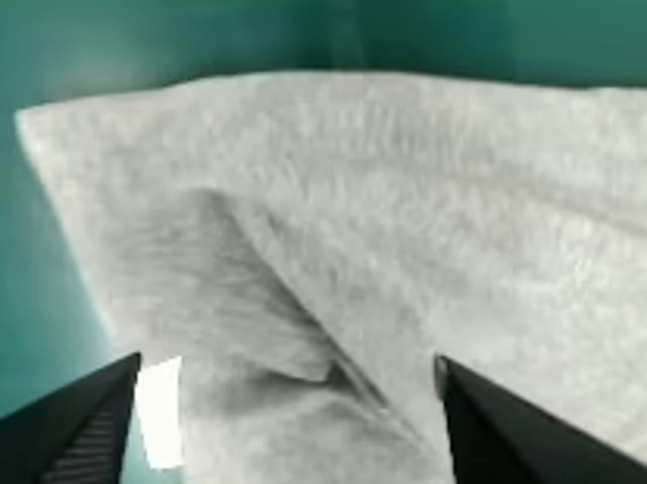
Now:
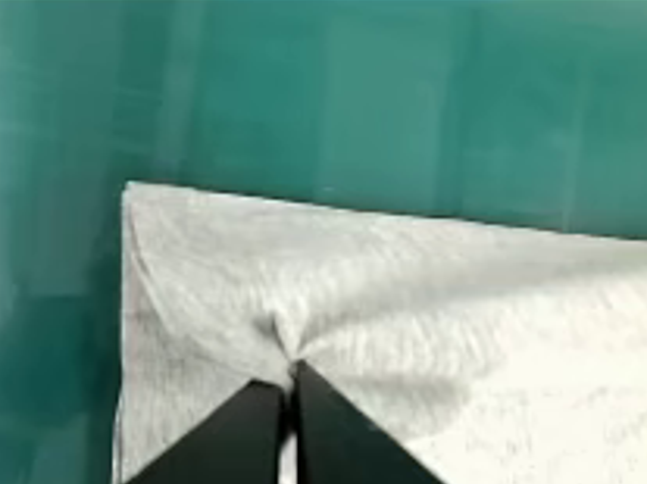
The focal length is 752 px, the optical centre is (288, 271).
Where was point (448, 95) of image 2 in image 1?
out of view
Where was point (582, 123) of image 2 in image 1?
out of view
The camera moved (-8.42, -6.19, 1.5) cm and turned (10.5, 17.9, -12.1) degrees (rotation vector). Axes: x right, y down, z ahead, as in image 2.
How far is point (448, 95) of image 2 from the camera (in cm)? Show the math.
In image 1: out of view, so can't triangulate
Estimated depth ≈ 16.9 cm
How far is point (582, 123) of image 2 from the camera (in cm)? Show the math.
In image 1: out of view, so can't triangulate
Estimated depth ≈ 18.1 cm
